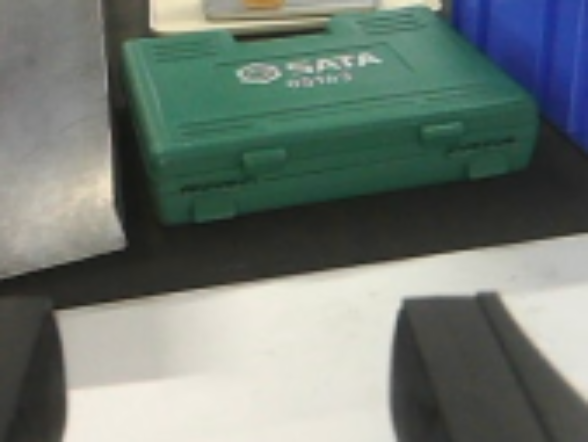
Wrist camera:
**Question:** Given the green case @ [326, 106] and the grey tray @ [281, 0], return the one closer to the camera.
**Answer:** green case

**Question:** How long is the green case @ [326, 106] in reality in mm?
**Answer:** 330

